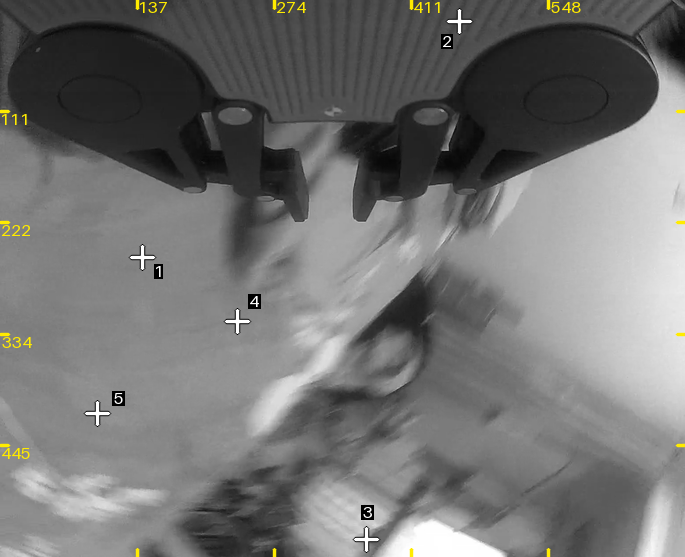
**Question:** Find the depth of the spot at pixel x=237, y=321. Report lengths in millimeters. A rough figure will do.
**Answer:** 268 millimeters

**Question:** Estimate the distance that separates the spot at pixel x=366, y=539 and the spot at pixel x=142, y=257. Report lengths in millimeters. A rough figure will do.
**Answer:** 2918 millimeters

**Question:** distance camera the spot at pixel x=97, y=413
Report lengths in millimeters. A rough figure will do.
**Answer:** 163 millimeters

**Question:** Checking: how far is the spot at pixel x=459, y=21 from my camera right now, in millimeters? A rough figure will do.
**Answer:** 33 millimeters

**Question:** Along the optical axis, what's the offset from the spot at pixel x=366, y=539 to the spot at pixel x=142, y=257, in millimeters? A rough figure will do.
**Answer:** -1930 millimeters

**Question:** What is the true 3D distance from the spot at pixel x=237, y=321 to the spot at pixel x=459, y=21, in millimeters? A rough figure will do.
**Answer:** 267 millimeters

